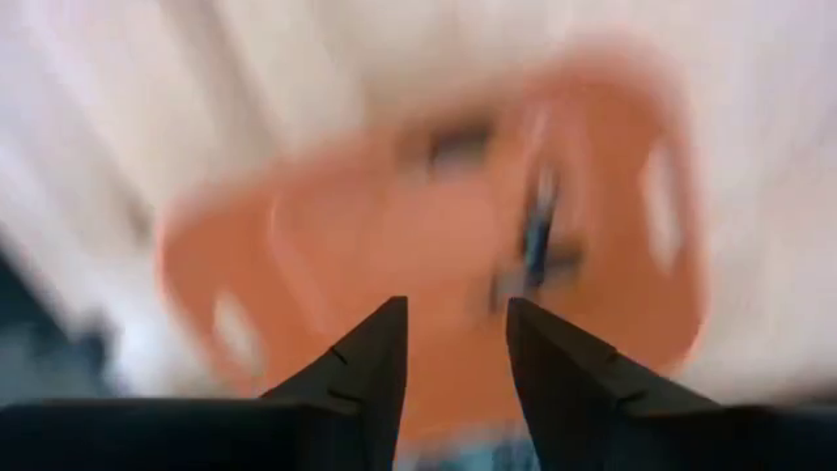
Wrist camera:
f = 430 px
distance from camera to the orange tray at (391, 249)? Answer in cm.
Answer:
~24.5 cm.
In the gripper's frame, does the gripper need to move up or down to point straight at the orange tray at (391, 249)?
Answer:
Down.
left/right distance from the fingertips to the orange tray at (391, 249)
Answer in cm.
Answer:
Left by 2.8 cm.
